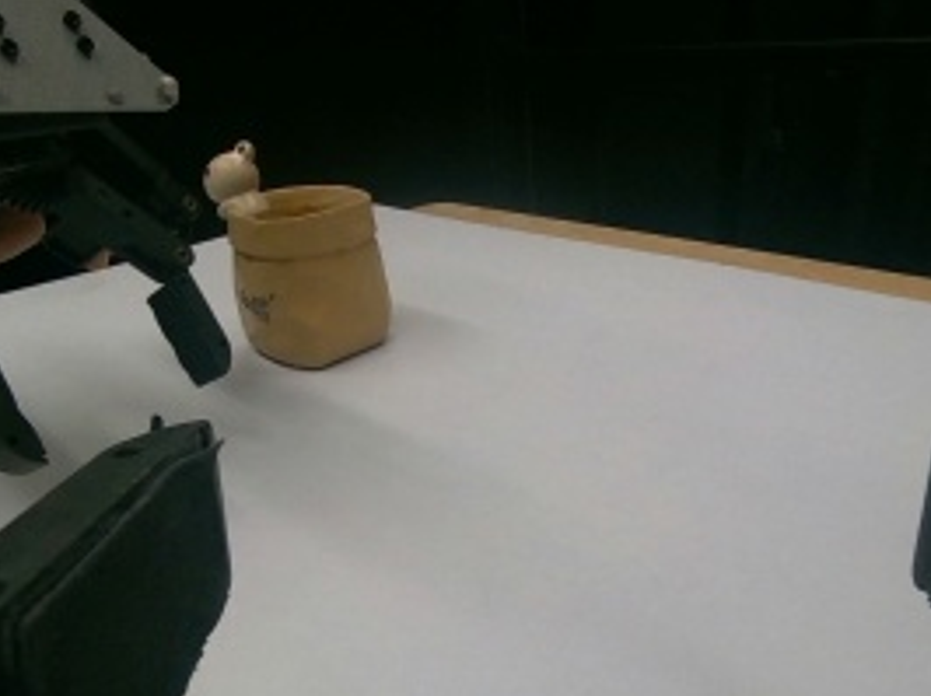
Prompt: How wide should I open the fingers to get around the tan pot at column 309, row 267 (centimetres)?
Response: 7.4 centimetres.

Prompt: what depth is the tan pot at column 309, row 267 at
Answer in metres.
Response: 0.362 metres.

